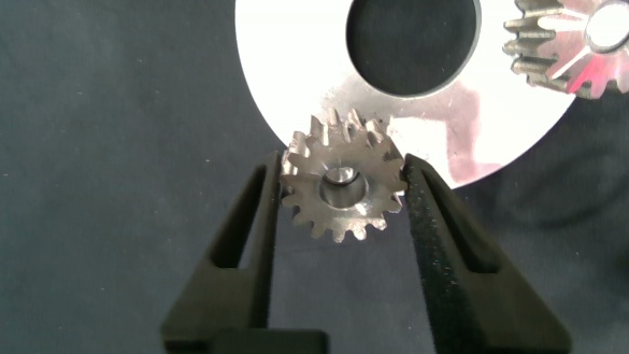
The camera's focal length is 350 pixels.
Q1. What's the depth to the planetary gear seen at 342,185? Report lengths in inches. Round it. Number only.
A1. 5

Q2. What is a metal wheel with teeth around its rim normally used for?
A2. It is used to pass turning motion from one part of a machine to another.

Q3. Range to the white disc seen at 290,47? Report lengths in inches. Round it. Number only.
A3. 6

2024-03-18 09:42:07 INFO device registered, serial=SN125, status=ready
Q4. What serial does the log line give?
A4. The serial is SN125.

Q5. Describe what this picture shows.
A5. A gripper with two black fingers holds a small metal gear above a dark surface, with a shiny ring-shaped disc and another gear nearby.

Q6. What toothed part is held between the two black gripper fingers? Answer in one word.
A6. Gear

